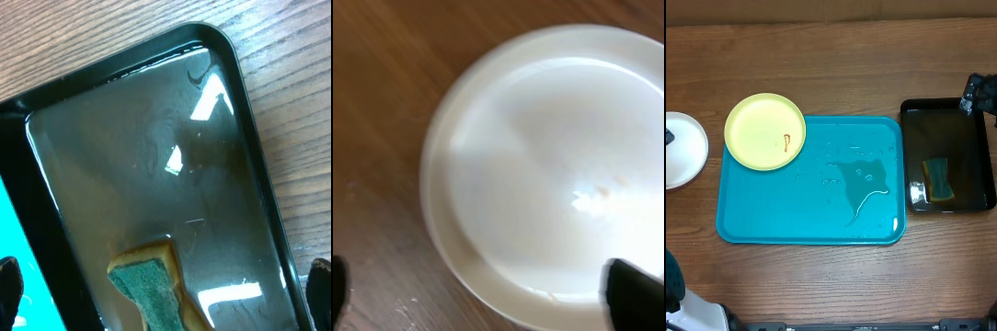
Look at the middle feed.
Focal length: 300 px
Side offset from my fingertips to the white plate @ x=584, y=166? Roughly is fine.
0.07 metres right
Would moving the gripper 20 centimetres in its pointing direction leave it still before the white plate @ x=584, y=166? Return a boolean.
False
